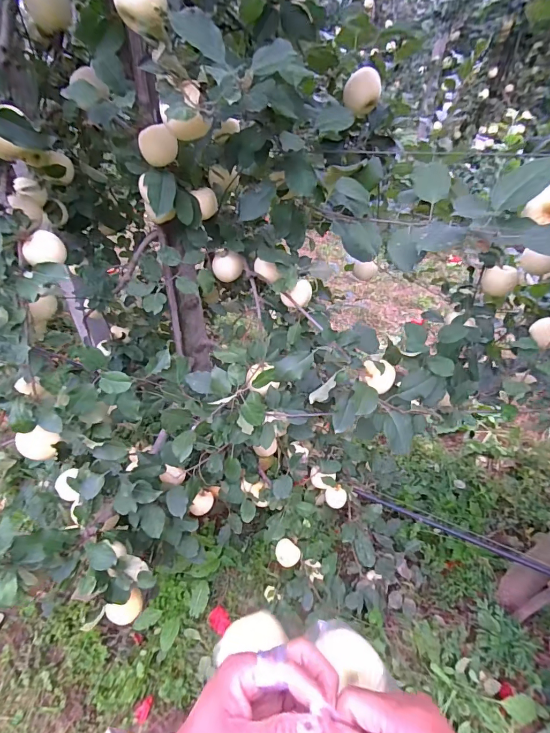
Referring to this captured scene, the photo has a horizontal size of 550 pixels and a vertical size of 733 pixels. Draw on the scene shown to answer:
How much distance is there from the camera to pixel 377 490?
1.24 m

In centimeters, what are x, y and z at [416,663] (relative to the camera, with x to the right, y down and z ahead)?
(41.8, 87.8, 113.8)

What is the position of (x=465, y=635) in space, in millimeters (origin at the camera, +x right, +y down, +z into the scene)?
(584, 828, 1187)

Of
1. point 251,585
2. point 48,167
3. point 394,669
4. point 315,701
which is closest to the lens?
point 315,701

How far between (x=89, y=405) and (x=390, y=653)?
113.3 cm

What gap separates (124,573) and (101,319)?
81.5 cm

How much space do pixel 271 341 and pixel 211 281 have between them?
25.5cm

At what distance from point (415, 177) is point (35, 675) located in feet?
5.76

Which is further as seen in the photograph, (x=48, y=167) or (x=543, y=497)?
(x=543, y=497)

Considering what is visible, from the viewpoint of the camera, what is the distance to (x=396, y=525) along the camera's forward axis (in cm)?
139.1

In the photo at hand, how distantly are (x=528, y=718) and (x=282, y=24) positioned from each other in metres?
1.73

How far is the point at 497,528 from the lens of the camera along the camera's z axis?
143.0cm

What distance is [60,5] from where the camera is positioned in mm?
749

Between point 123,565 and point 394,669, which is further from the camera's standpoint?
point 394,669

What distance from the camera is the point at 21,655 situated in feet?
4.15

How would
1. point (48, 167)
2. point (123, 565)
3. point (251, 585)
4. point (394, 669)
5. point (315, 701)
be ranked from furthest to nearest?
point (251, 585)
point (394, 669)
point (48, 167)
point (123, 565)
point (315, 701)

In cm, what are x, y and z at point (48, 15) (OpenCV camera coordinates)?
(-45.6, -70.5, 73.6)

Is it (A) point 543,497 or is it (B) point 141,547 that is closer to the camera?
(B) point 141,547

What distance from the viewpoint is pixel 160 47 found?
0.48 metres

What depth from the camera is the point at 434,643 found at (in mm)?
1175

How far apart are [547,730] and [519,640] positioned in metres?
0.19

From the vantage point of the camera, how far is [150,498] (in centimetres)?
80.9

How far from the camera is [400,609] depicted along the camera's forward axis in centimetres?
120.9
